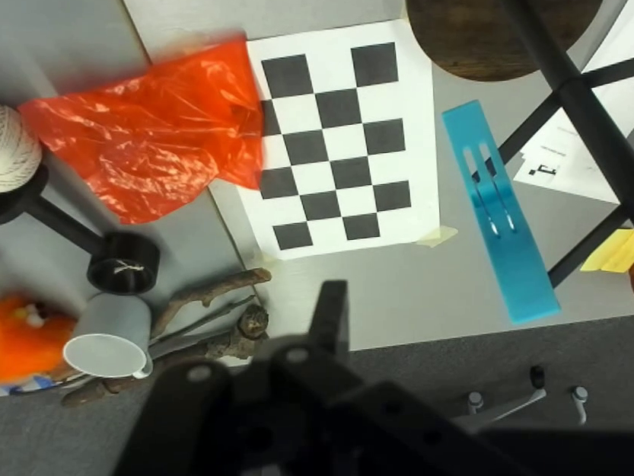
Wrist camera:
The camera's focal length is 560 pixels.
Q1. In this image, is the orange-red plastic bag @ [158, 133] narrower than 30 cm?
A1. Yes

